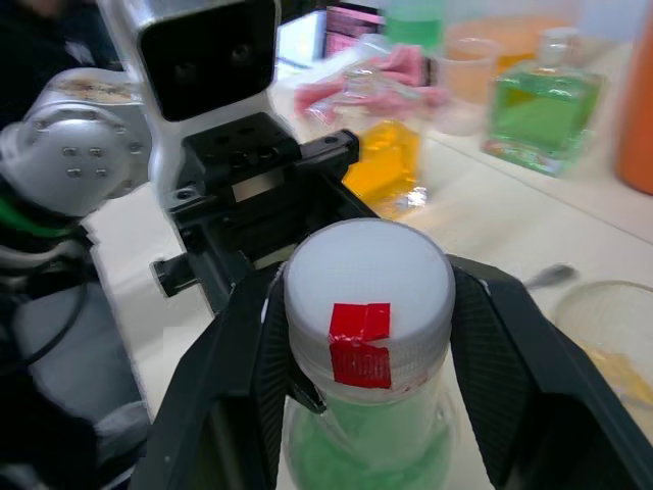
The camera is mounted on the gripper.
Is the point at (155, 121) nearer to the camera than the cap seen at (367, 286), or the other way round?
the cap seen at (367, 286)
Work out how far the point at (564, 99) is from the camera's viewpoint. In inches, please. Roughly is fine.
14 inches
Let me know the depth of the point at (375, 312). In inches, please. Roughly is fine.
3 inches
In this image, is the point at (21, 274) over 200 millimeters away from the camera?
yes
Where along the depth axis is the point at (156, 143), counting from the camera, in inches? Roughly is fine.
6 inches
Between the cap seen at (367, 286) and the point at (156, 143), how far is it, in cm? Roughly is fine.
11 centimeters
